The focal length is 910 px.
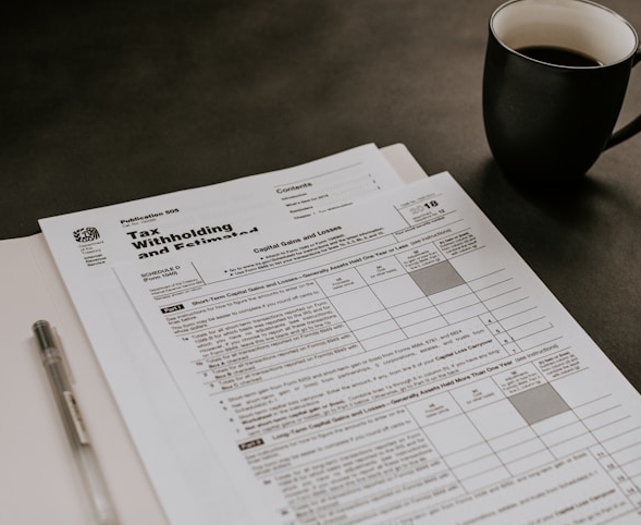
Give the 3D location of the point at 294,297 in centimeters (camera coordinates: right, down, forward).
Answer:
(-2, 3, 66)

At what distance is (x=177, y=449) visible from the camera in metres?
0.56

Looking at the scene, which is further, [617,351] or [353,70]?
[353,70]

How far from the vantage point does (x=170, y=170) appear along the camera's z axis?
0.80m

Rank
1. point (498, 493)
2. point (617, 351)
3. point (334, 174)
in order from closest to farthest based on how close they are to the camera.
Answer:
point (498, 493) < point (617, 351) < point (334, 174)

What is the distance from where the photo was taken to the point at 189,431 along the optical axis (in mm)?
568

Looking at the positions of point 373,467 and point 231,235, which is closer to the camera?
point 373,467

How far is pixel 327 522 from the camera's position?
523 millimetres

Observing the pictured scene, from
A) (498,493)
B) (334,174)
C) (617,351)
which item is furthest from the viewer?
(334,174)

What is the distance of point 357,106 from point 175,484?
45cm

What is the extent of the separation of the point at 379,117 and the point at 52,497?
477mm

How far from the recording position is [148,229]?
0.72 m

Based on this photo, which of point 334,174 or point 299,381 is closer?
point 299,381

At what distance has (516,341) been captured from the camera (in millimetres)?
637

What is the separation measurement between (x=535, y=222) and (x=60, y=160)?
417mm

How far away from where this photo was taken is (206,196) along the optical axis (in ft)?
2.47

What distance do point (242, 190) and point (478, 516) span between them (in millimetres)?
349

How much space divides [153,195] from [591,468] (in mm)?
417

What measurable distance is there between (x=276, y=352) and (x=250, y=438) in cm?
7

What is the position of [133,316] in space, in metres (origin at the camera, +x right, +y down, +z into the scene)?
(-0.13, 0.04, 0.64)

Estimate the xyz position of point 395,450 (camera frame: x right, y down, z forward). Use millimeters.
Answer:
(46, 116, 564)

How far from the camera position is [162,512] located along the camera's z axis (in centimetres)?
53

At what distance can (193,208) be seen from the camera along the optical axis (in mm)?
739
